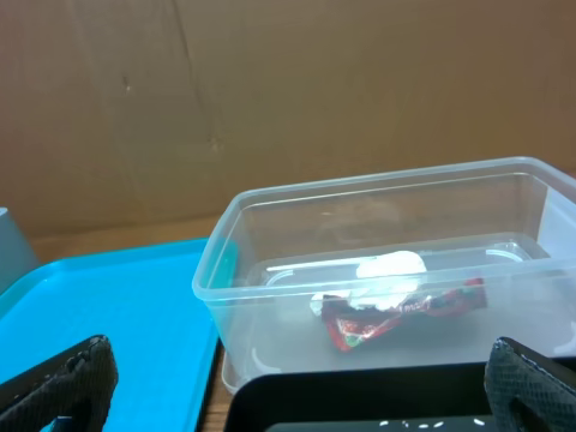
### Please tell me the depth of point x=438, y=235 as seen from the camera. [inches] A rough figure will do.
17

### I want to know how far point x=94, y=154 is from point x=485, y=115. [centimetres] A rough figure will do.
60

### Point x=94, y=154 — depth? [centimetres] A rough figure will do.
63

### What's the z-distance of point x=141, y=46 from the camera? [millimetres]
543

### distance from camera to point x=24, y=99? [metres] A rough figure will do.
0.59

